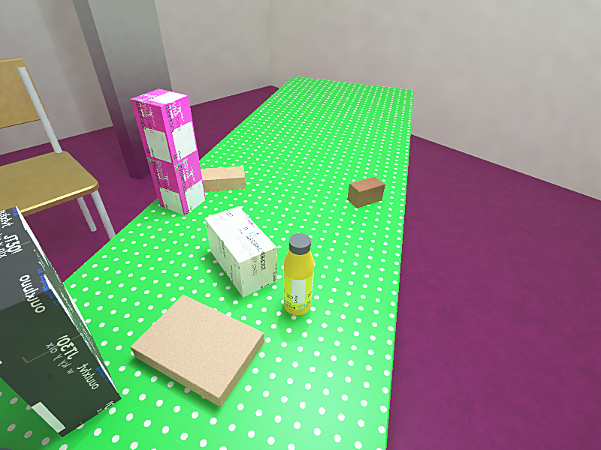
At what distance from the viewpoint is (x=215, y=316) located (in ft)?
1.599

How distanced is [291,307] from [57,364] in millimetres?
290

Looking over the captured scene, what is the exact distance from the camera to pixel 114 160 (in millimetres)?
2430

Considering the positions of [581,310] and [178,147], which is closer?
[178,147]

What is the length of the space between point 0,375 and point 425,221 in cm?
196.0

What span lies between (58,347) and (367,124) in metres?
1.026

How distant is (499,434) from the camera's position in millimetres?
1101

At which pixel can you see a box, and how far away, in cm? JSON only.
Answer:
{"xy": [170, 148], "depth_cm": 61.8}

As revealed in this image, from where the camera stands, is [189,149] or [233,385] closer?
[233,385]

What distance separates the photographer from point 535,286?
5.290ft

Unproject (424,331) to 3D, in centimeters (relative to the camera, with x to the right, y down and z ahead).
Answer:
(50.7, 43.9, 139.5)

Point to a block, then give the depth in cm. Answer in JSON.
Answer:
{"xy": [365, 192], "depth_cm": 73.2}

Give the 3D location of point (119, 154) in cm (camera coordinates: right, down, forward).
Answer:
(-133.5, -51.7, 250.2)

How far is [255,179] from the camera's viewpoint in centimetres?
83.3

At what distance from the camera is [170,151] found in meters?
0.620

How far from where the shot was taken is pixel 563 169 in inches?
90.10

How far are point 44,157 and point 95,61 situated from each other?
656mm

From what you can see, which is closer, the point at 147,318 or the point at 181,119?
the point at 147,318

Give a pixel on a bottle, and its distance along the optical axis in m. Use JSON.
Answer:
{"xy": [298, 274], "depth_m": 0.467}

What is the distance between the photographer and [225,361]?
43.3 cm
